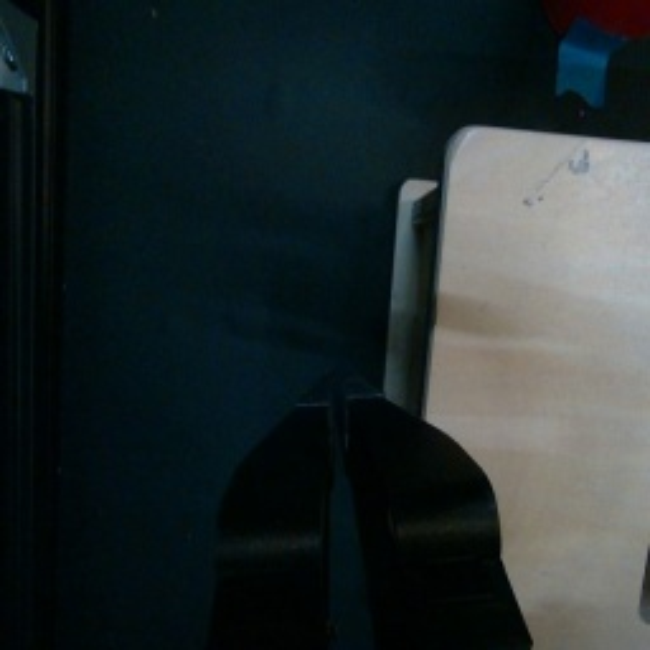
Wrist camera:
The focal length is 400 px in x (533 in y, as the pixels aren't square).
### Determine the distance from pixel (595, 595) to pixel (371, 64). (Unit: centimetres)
20.5

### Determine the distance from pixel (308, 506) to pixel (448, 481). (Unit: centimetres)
2.7

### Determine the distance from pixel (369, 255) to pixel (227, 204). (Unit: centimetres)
8.4

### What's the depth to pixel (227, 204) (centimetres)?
22.8

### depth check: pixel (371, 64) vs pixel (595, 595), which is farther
pixel (371, 64)

